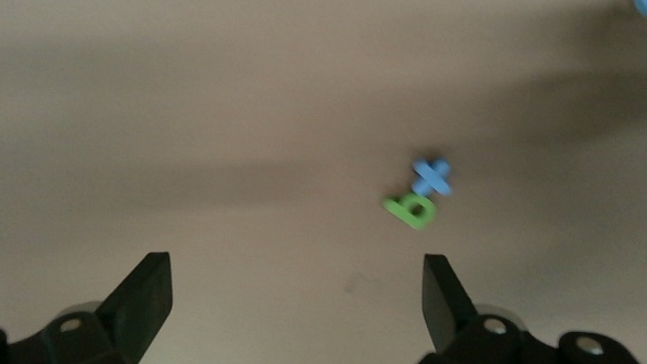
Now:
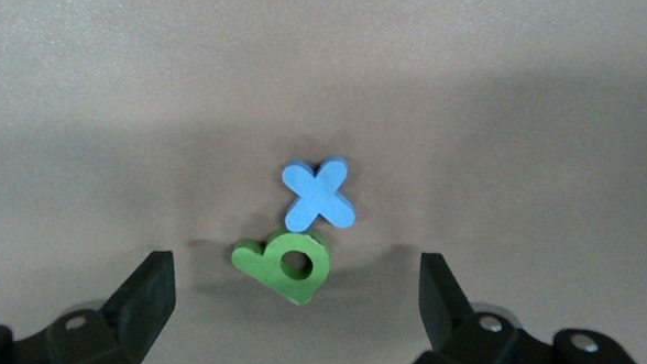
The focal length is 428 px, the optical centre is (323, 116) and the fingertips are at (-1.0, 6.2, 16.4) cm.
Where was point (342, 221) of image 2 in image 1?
[443, 191]
